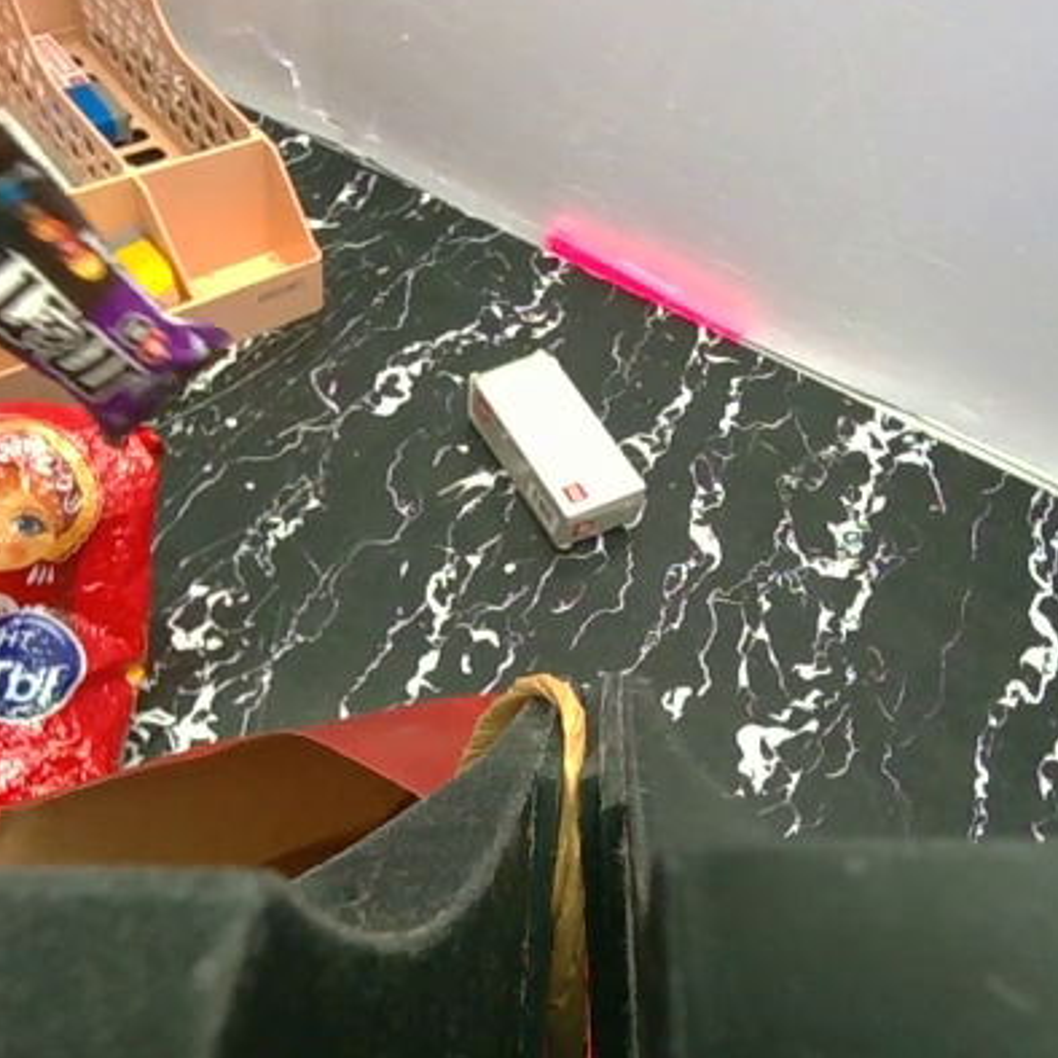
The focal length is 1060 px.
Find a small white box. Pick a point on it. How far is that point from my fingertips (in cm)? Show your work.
Where the fingertips would meet: at (588, 693), depth ≈ 14.9 cm
Small white box: at (533, 417), depth ≈ 62.2 cm
Ahead = object depth - fingertip depth = 62.2 - 14.9 = 47.3 cm
Right of the fingertips ≈ -5.9 cm
Down from the fingertips ≈ -10.9 cm
Total distance = sqrt(ahead^2 + right^2 + down^2) = sqrt(47.3^2 + (-5.9)^2 + (-10.9)^2) = 48.9 cm
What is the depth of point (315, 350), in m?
0.662
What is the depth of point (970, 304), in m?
0.686
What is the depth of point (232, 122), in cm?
64.8
